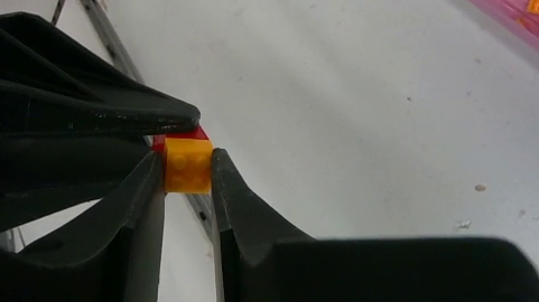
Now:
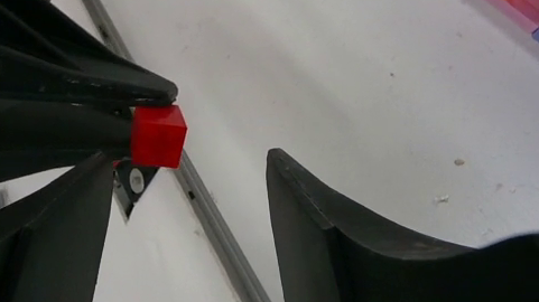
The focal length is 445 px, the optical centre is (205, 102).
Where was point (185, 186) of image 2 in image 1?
[196, 206]
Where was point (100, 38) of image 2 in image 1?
[109, 59]
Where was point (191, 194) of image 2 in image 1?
[202, 214]
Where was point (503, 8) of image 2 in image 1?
[522, 34]
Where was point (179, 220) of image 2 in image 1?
[191, 242]
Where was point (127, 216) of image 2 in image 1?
hidden
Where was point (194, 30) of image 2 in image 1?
[205, 52]
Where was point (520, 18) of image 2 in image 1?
out of view
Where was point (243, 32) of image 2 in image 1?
[256, 55]
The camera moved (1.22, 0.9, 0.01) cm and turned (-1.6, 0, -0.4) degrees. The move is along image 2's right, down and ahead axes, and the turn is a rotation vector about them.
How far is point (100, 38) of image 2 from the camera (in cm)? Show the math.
Match in image 1: (109, 59)
Lens distortion: small
Without the rotation = (109, 59) rotated by (1.6, 0, 0.4) degrees = (109, 46)
Disparity in x = 109 − 100 = 9 px, too small to triangulate
Depth ≈ 61.7 cm
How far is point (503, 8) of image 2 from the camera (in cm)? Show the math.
Match in image 1: (522, 34)
Lens distortion: too large to triangulate
Depth ≈ 25.2 cm
